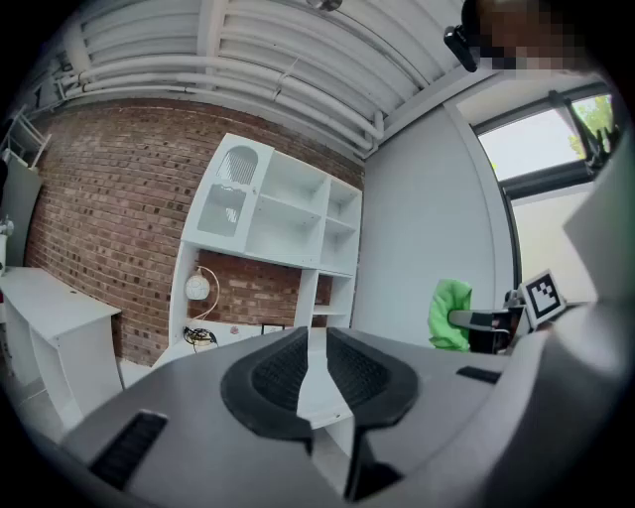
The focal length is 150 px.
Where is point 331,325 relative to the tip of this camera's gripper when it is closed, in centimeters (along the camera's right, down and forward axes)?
(10.9, 48.6, 93.8)

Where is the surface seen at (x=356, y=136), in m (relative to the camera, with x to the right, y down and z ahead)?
(0.381, -1.104, 1.173)

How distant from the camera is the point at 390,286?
1.095m

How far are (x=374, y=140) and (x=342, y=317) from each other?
5.427 feet

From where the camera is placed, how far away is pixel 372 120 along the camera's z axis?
47.69 inches

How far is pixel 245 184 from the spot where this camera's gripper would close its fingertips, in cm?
81.2

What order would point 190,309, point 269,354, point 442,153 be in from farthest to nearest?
1. point 442,153
2. point 190,309
3. point 269,354

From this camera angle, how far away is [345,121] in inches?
47.10

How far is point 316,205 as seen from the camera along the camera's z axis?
1.035m

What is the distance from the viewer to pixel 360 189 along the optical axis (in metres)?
1.544

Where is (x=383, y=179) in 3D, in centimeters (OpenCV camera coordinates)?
(68.3, -75.9, 135.6)

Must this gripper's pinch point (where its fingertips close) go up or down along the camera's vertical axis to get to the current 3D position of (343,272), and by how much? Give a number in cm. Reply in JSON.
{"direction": "down", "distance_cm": 6.8}

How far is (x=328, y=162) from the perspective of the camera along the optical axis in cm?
138.2

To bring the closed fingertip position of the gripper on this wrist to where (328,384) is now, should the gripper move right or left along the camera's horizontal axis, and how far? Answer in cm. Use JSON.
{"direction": "right", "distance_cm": 6.0}

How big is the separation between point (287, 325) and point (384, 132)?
2025 mm

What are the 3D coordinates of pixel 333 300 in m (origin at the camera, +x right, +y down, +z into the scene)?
(0.134, 0.352, 1.097)

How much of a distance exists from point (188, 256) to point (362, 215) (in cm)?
151.1

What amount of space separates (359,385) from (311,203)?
114.3 cm

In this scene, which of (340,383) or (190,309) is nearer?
(340,383)

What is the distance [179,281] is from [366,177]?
1.891 meters

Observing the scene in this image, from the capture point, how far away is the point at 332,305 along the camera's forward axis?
109.1 centimetres

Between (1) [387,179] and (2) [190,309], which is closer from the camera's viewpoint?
(2) [190,309]

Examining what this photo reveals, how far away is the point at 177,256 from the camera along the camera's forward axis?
75.7 cm

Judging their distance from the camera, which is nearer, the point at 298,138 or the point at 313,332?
the point at 313,332

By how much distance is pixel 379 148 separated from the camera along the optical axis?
57.69 inches

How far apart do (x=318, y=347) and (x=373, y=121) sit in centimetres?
214.7

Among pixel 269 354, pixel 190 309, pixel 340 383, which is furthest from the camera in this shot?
pixel 190 309
